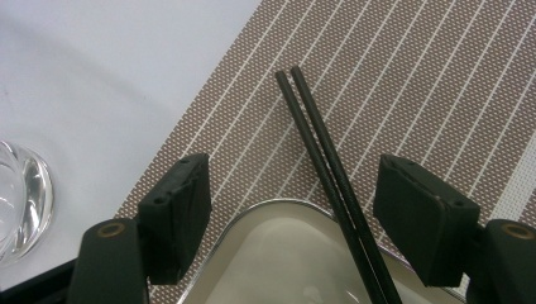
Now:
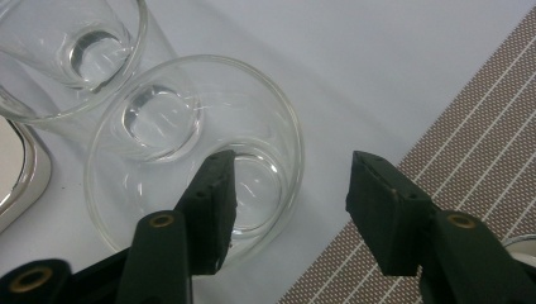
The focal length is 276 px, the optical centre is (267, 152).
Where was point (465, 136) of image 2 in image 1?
[238, 94]
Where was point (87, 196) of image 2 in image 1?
out of view
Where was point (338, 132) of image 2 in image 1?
[102, 113]
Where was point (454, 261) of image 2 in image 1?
on the gripper
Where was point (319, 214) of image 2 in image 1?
[84, 211]
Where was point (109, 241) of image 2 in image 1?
out of view
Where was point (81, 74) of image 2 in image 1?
out of view
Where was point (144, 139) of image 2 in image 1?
out of view
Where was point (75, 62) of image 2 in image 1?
out of view
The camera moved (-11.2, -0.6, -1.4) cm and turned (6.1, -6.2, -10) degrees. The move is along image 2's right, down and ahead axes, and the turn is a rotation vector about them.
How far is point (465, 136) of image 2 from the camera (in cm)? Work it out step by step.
In image 1: (238, 94)
Lens distortion: small
Corrected for the turn = (238, 94) rotated by (-6.1, 6.2, 10) degrees = (276, 123)
Parallax in x = 276 − 465 = -189 px
Pixels from centre = 276 − 267 = 9 px
Depth = (focal length × move right − pixels from centre × move ahead) / parallax = (276 × (-11.2) − 9 × (-1.4)) / (-189) = (-3091.2 − (-12.6)) / (-189) = -3078.6 / (-189) = 16.3 cm
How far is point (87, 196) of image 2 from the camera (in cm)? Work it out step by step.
In image 1: out of view, so can't triangulate
Depth ≈ 17.9 cm
